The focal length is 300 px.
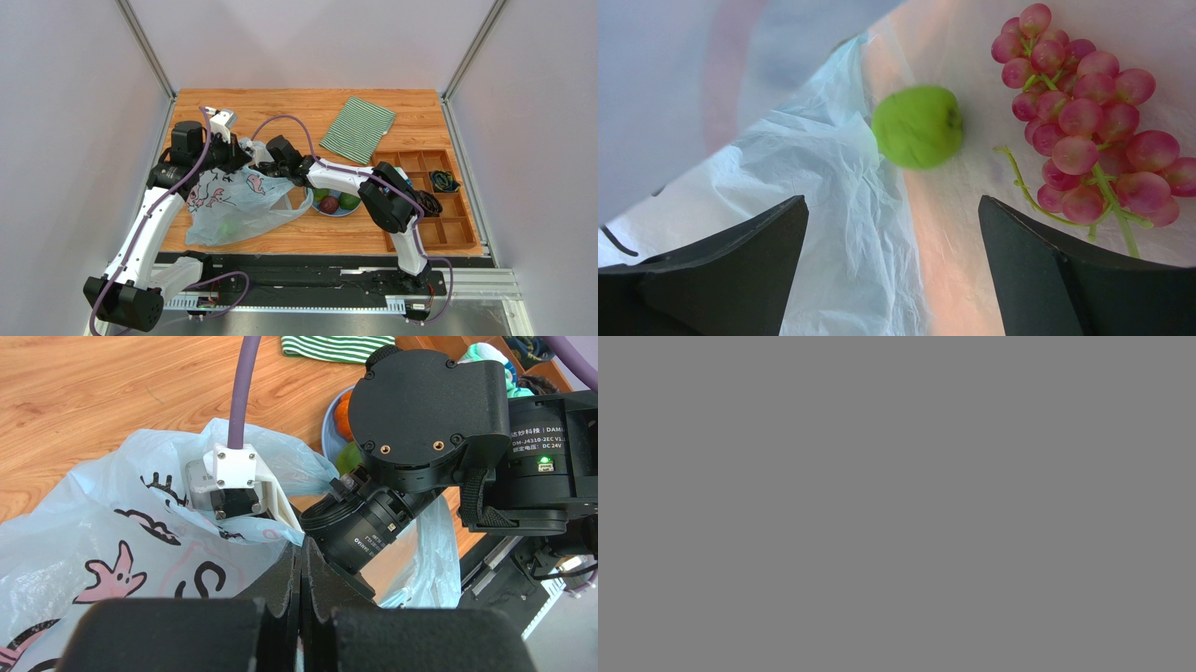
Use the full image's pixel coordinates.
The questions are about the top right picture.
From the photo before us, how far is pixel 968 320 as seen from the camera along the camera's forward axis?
24.2 cm

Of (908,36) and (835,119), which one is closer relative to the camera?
(908,36)

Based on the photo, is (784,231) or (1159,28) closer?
(784,231)

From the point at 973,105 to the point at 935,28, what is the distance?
0.085 metres

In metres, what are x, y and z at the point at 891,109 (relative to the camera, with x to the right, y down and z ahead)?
(-0.001, -0.045, 0.237)

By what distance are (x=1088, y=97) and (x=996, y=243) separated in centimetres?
8.7

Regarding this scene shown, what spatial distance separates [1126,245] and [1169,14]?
0.119 m

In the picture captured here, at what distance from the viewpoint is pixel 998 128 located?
0.724 feet

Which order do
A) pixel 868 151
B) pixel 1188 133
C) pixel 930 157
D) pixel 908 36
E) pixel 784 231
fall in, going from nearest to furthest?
pixel 784 231, pixel 1188 133, pixel 930 157, pixel 908 36, pixel 868 151

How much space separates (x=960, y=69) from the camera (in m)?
0.246

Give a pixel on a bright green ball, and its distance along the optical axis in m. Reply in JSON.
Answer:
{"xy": [918, 125], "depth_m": 0.226}

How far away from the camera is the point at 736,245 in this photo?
8.5 cm

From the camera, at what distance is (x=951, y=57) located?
25.3cm

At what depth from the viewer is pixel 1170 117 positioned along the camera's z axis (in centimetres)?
14.6

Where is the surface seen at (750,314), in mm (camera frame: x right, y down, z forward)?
(-44, 45, 91)

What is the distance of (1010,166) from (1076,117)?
0.075m

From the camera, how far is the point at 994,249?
0.124 meters

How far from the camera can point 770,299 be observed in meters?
0.105
